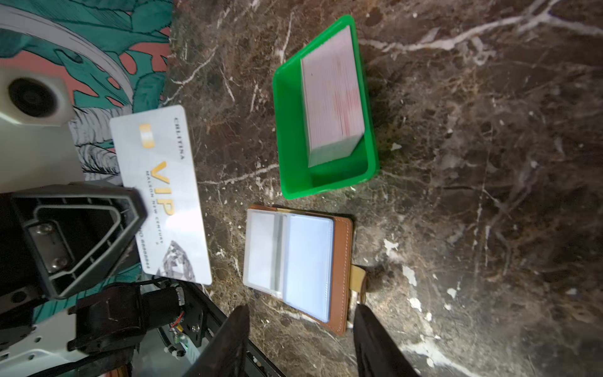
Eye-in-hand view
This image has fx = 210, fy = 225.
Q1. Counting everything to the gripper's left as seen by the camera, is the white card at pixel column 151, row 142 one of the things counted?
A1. yes

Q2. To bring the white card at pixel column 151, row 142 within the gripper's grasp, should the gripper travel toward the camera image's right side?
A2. no

